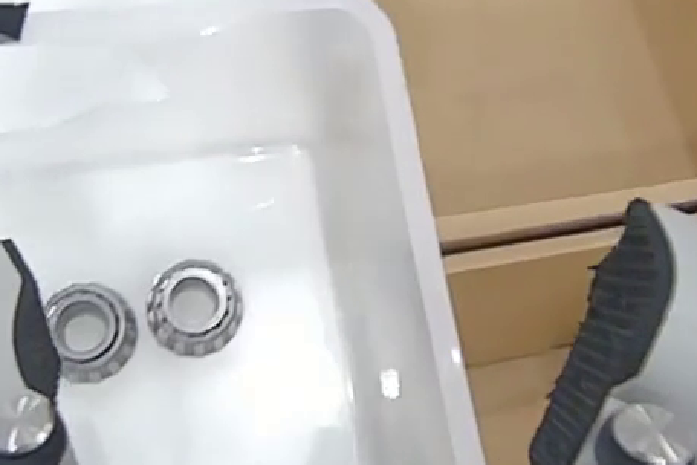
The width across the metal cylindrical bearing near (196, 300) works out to 0.037 metres.
